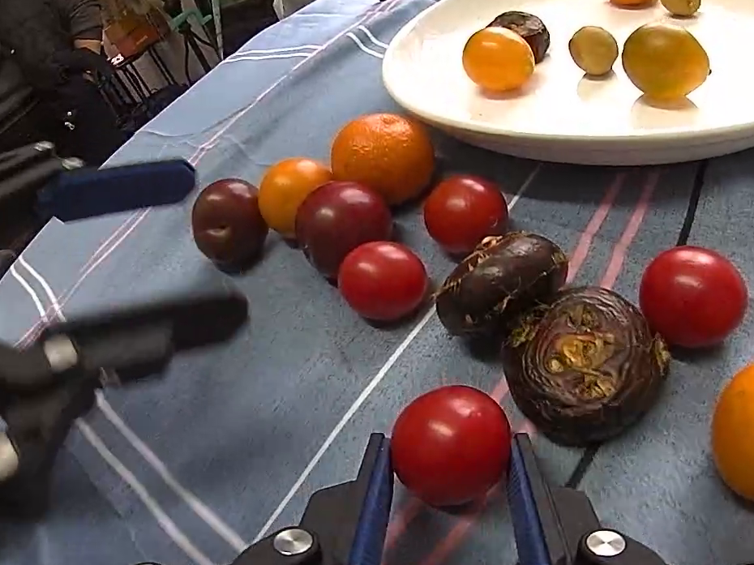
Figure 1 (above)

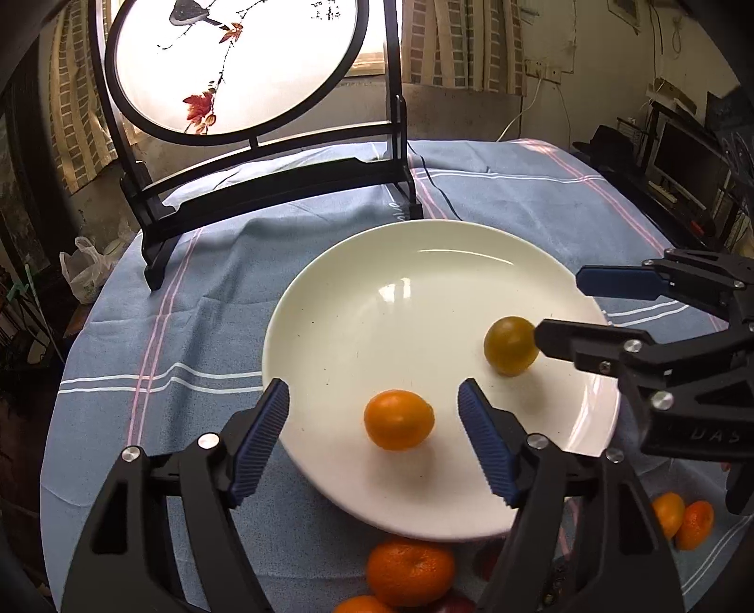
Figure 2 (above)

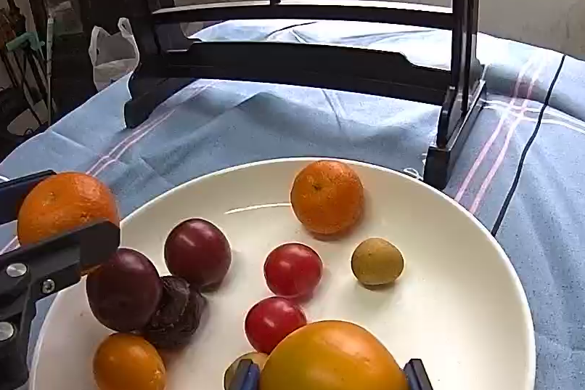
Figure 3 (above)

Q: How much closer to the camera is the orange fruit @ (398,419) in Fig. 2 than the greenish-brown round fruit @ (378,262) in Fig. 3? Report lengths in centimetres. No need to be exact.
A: 9
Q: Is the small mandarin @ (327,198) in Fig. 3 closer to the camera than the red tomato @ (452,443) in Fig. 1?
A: no
